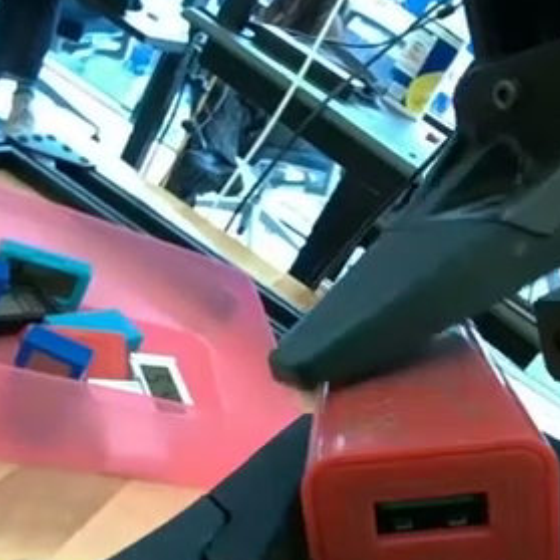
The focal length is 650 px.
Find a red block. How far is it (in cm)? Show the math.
Location: (430, 506)
Opposite edges: (306, 510), (559, 507)
Span in pixels = sqrt((559 - 306)^2 + (510 - 507)^2) = 253 px
True span: about 2.7 cm
Distance = focal length * true span / span in pixels = 650 * 2.7 / 253 = 6.9 cm
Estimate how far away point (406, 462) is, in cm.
6.9
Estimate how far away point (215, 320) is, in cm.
52.7
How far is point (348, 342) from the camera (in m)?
0.083
